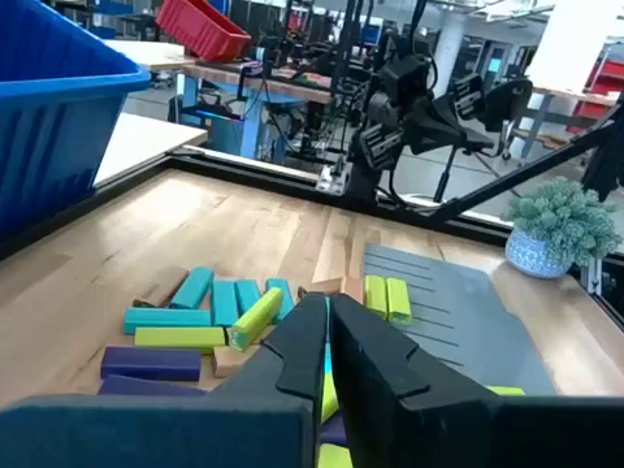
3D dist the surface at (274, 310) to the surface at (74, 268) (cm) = 21.9
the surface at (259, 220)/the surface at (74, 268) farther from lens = surface at (259, 220)
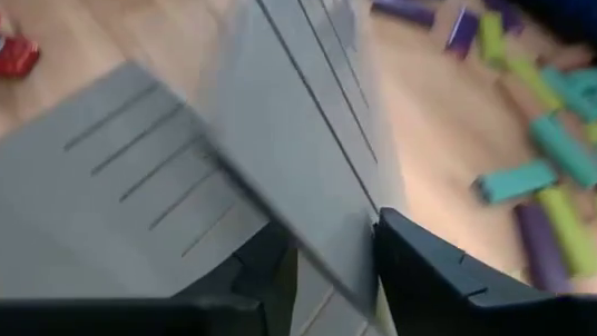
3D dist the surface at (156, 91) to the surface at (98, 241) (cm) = 13.7
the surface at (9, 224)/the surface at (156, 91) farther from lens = surface at (156, 91)
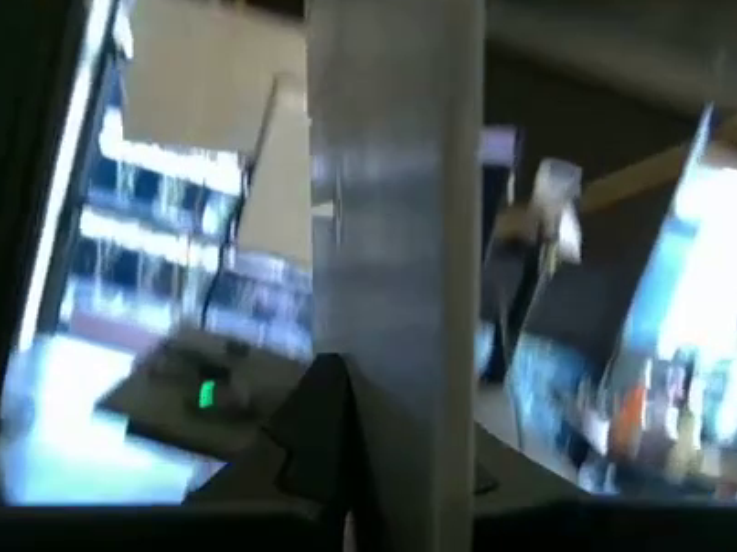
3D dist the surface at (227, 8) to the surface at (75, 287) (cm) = 167.3
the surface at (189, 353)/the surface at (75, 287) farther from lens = surface at (75, 287)
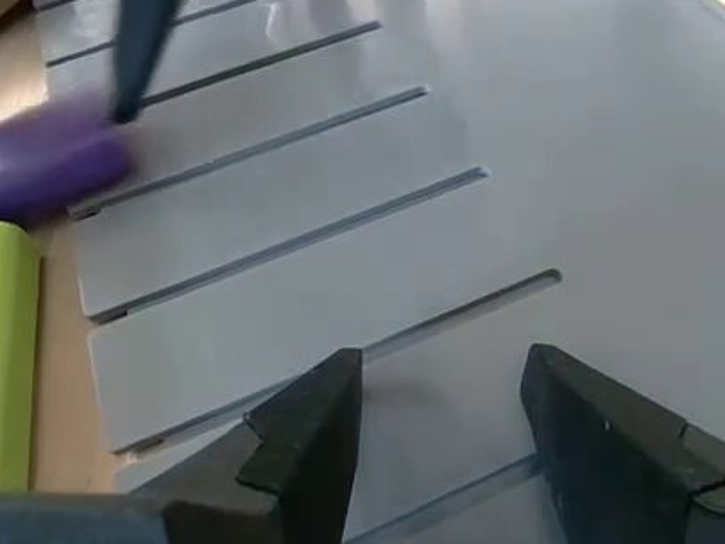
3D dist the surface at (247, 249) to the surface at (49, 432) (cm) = 5.4
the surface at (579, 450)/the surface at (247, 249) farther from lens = surface at (247, 249)
